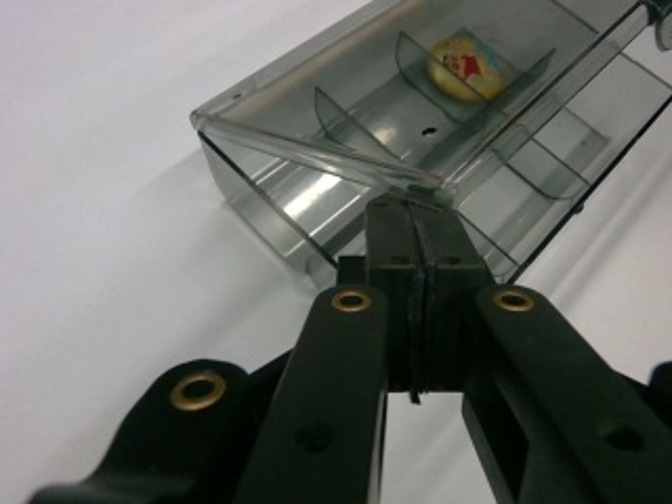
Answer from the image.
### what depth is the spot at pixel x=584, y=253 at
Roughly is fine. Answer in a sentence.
From the look of it, the spot at pixel x=584, y=253 is 21 cm from the camera.

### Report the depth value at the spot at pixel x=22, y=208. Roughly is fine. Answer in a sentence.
Along the camera's viewing axis, the spot at pixel x=22, y=208 is 21 cm out.

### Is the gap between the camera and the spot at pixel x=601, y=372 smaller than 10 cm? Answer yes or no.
yes

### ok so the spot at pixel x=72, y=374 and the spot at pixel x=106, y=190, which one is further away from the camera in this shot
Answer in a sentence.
Of the spot at pixel x=72, y=374 and the spot at pixel x=106, y=190, the more remote from the camera is the spot at pixel x=106, y=190.

